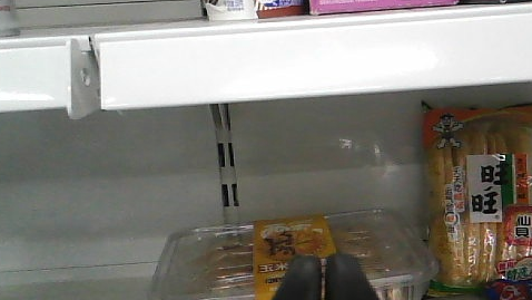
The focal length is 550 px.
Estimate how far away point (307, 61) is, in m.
0.22
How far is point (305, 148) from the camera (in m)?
0.63
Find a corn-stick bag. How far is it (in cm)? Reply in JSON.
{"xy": [485, 239], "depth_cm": 57.5}
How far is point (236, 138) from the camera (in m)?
0.63
